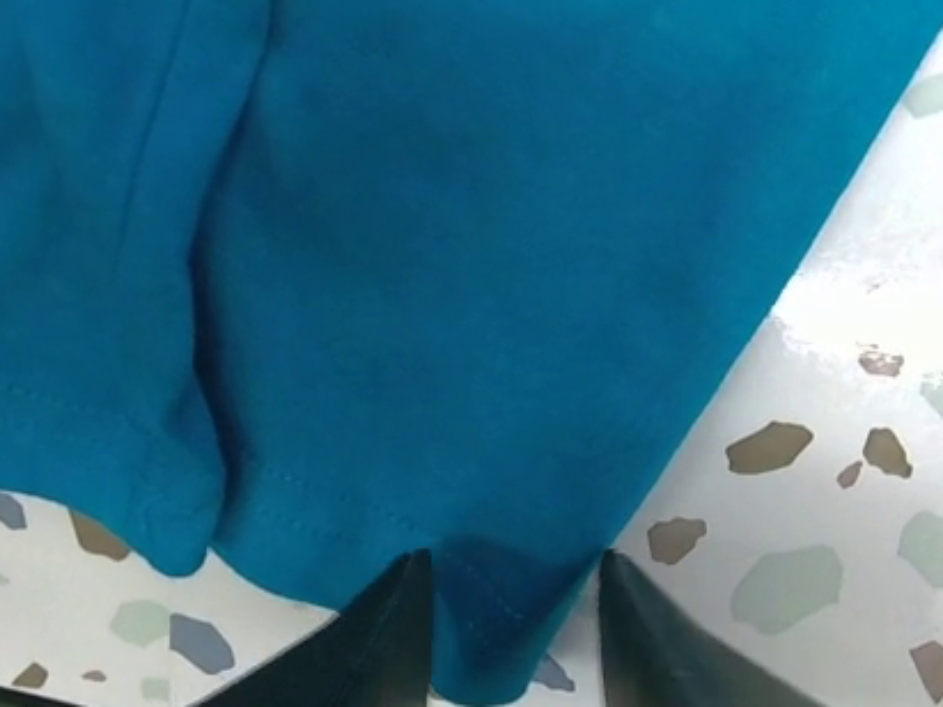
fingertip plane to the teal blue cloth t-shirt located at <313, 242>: 0.034 m.
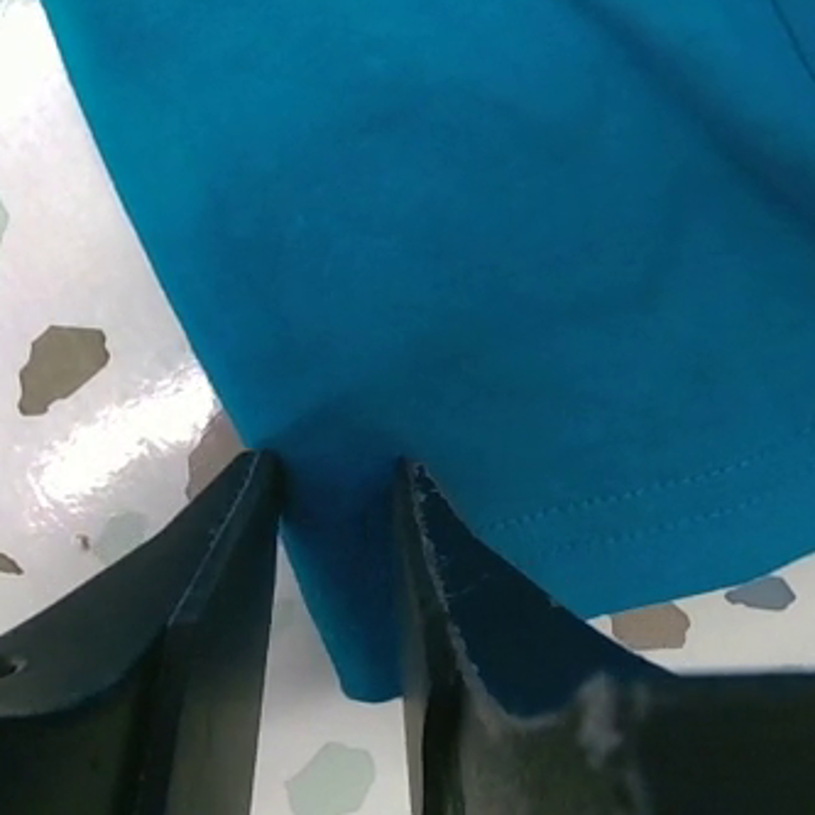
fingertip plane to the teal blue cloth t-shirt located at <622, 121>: 0.034 m.
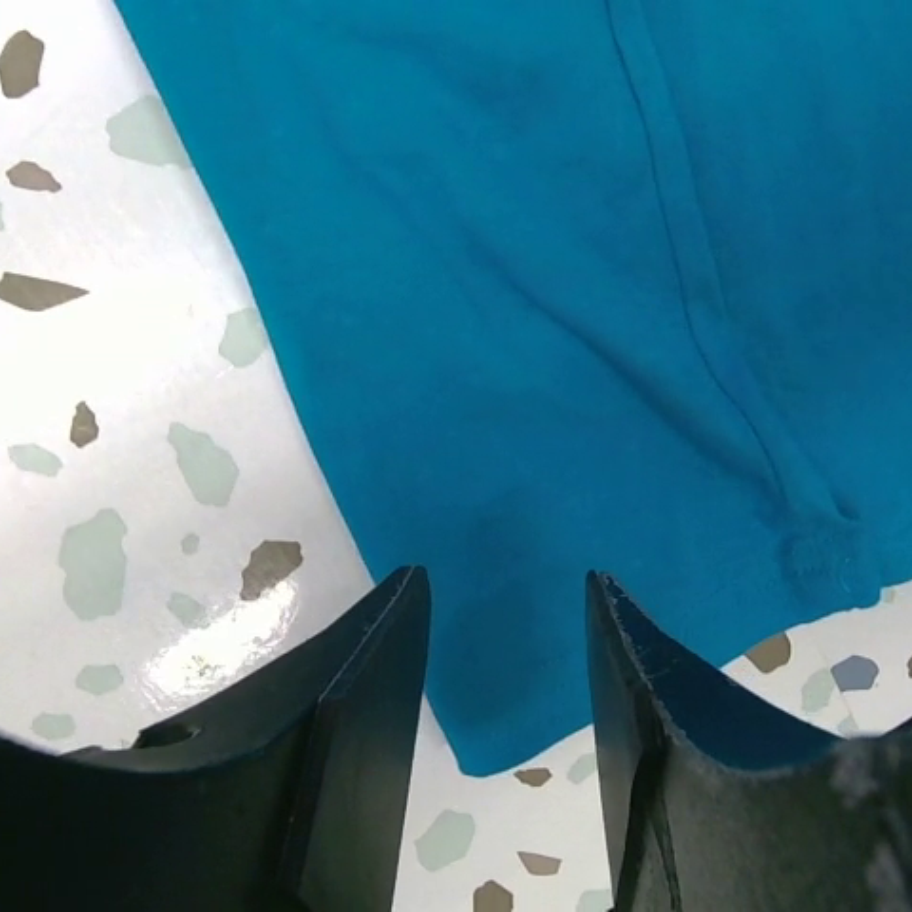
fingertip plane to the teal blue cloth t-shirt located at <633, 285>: 0.075 m.
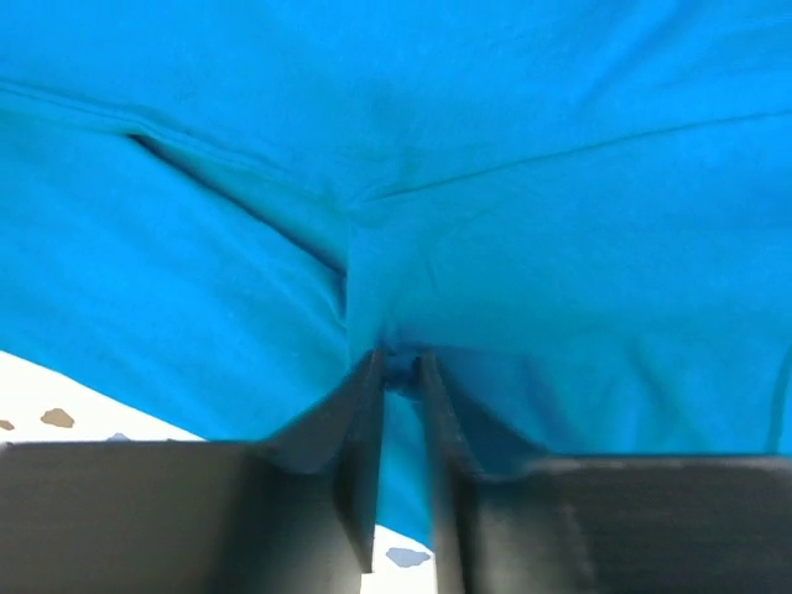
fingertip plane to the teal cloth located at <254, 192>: 0.053 m.
